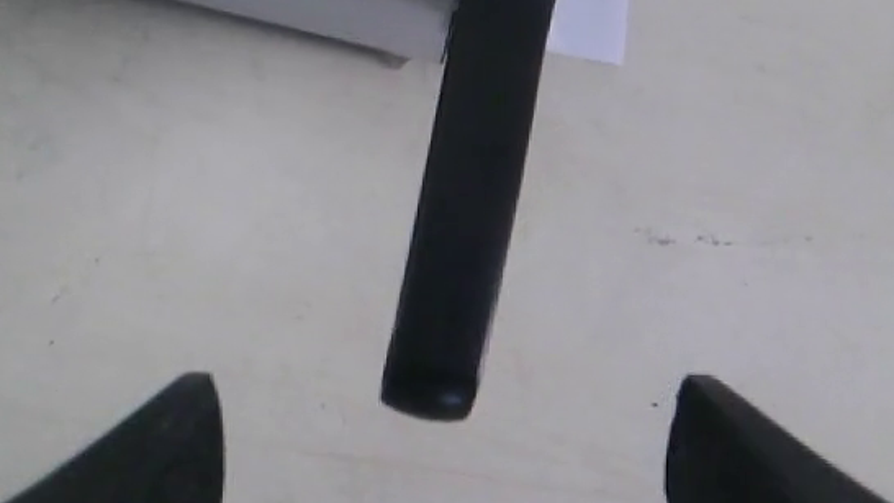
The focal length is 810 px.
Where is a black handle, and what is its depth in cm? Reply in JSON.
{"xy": [488, 92], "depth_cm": 16.0}
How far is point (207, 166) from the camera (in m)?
0.221
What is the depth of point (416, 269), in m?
0.148
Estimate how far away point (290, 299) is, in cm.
21.2
